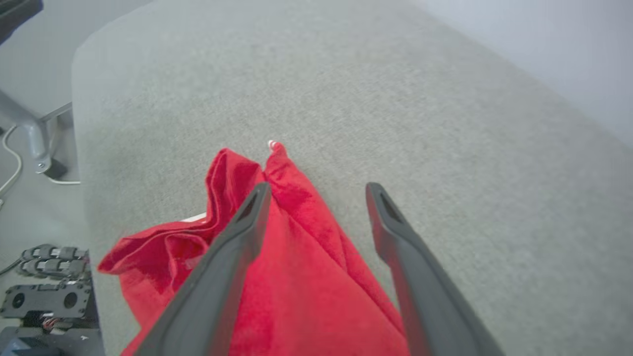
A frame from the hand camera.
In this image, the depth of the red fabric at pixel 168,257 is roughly 5.9 inches.
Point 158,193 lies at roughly 8.7 inches from the camera.
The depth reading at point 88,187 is 9.7 inches.
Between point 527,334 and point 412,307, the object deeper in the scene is point 527,334.
